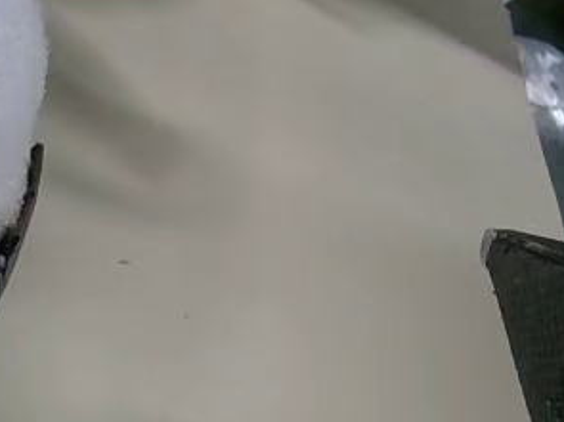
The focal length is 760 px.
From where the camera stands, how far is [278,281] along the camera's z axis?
0.490ft

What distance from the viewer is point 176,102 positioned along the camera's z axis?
159mm

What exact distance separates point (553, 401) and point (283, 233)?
0.246ft

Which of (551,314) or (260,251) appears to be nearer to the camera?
(551,314)

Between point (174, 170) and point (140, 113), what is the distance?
0.046 feet

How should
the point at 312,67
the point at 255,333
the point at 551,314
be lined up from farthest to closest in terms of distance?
the point at 312,67
the point at 255,333
the point at 551,314

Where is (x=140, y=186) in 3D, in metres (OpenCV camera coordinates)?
(-0.027, -0.005, 0.141)

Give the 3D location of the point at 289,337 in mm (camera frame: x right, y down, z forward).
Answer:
(1, 24, 144)

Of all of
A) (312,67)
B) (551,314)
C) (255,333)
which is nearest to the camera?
(551,314)

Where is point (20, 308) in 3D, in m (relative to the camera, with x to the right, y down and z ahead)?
(-0.040, 0.015, 0.112)

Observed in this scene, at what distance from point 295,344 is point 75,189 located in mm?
50

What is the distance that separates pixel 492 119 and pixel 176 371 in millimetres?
142

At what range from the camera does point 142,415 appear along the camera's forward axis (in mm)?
117

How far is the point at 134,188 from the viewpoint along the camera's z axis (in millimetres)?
140

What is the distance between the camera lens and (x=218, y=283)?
141 millimetres

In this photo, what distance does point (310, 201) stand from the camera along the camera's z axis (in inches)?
6.57

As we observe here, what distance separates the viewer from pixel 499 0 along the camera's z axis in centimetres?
27.5

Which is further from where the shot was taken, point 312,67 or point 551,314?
point 312,67

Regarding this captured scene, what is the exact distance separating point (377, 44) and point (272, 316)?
10.3cm

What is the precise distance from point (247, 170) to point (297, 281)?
0.026m

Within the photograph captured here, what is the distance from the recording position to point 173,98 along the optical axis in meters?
0.158

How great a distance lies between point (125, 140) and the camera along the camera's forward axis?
14.5 cm
